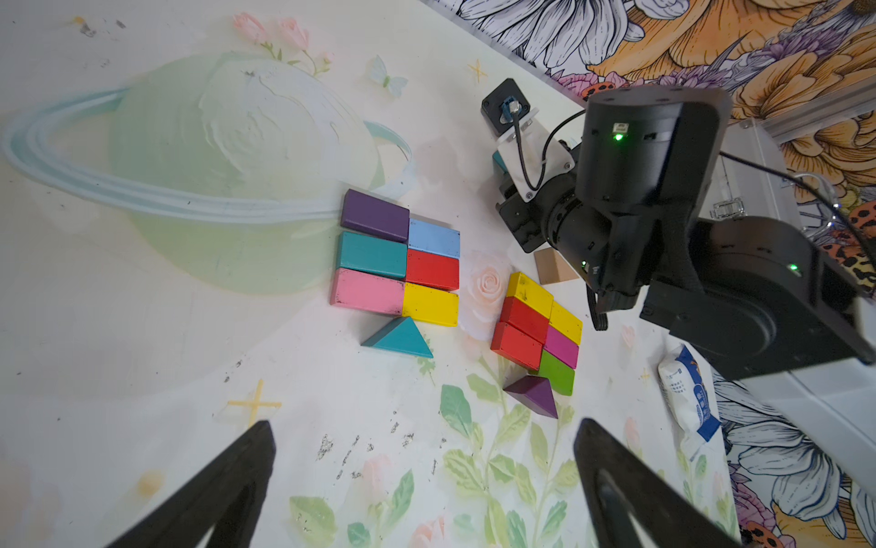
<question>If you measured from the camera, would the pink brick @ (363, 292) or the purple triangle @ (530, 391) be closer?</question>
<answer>the pink brick</answer>
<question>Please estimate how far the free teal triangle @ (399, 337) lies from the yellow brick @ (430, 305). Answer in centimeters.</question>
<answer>4.9 centimeters</answer>
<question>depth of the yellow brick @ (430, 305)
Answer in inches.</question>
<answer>11.3 inches</answer>
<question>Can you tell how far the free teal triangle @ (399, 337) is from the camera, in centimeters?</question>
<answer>24.9 centimeters</answer>
